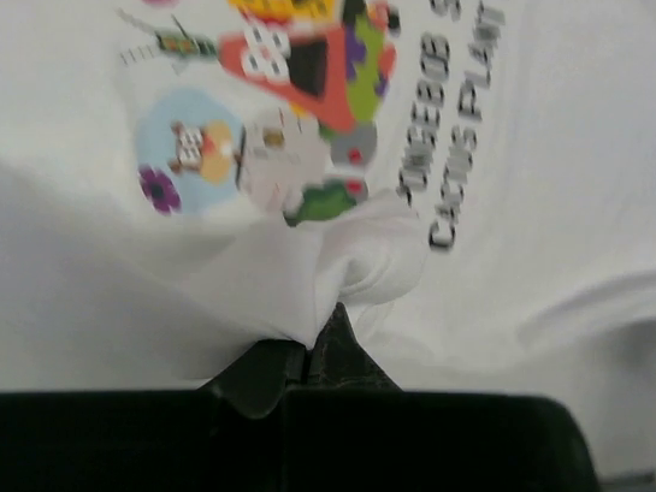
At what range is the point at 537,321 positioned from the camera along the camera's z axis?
1.271 feet

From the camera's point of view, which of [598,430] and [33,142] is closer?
[33,142]

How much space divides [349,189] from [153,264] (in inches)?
4.91

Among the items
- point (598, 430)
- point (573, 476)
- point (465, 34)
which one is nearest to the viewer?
point (573, 476)

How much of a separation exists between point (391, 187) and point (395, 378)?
0.465 ft

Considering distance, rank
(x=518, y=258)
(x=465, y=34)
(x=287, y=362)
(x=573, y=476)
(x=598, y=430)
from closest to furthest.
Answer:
(x=573, y=476), (x=287, y=362), (x=465, y=34), (x=518, y=258), (x=598, y=430)

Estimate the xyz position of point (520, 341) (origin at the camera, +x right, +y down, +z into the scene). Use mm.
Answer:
(160, 79, 386)

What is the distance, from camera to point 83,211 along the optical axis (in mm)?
245

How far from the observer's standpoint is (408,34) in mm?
291

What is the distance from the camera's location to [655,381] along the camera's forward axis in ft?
1.528

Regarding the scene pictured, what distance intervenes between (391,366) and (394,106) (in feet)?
0.595

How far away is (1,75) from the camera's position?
22.3cm

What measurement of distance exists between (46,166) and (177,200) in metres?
0.064

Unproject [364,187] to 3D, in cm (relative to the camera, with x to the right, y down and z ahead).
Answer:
(2.3, -3.7, 30.2)

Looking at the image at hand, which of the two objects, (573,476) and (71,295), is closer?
(573,476)

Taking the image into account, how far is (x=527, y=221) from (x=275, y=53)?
0.225m

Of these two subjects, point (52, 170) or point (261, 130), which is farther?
point (261, 130)

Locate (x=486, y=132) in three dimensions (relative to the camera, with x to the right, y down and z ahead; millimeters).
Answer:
(111, -79, 329)

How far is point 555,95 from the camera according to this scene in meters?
0.344

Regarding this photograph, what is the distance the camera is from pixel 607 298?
0.409 metres

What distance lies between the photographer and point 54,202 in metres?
0.240

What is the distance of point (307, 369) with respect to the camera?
0.091 m

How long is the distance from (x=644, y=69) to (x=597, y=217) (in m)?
0.120
